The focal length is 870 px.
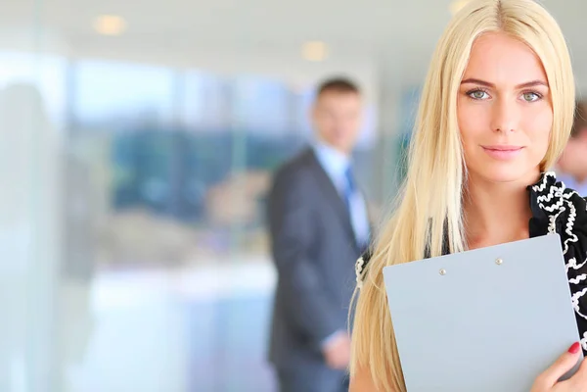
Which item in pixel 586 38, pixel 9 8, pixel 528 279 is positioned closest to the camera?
pixel 528 279

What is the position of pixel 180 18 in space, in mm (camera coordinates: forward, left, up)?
(4188, 542, 852)

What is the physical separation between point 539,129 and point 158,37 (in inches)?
118

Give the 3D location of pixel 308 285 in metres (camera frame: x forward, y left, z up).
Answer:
(3.67, -0.06, -0.38)

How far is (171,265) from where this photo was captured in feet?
14.0

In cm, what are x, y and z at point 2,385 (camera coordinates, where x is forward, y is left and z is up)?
(385, 128, -84)

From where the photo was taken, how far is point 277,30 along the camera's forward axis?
14.5ft

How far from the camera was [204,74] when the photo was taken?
430 cm

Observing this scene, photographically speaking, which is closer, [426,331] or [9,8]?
[426,331]

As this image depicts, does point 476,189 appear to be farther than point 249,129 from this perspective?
No

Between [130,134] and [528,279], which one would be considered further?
[130,134]

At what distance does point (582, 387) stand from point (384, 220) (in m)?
0.51

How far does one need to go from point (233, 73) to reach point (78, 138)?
85 centimetres

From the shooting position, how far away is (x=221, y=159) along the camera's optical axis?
436cm

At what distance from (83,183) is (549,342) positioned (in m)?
3.03

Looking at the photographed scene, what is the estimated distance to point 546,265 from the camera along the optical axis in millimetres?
1287

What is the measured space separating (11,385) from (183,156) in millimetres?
1319

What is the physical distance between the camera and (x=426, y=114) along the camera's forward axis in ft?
4.89

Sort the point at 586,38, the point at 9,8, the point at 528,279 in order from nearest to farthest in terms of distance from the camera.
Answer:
the point at 528,279 < the point at 9,8 < the point at 586,38

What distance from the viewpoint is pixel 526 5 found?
1.43 meters

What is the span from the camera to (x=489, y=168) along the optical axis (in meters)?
1.43

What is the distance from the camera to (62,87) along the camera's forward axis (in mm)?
3953

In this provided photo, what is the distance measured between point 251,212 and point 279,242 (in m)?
0.69
